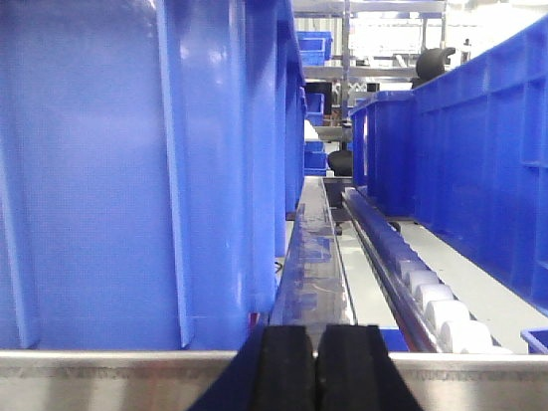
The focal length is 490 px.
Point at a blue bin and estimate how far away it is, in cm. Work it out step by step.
Location: (527, 146)
Endpoints: (525, 30), (525, 298)
Apparent size = 298 − 30 = 268 px
Physical size ≈ 16.2 cm
Depth = focal length × physical size / apparent size = 490 × 16.2 / 268 = 29.6 cm
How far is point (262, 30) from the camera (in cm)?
25.7
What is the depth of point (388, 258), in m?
0.51
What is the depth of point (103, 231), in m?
0.21
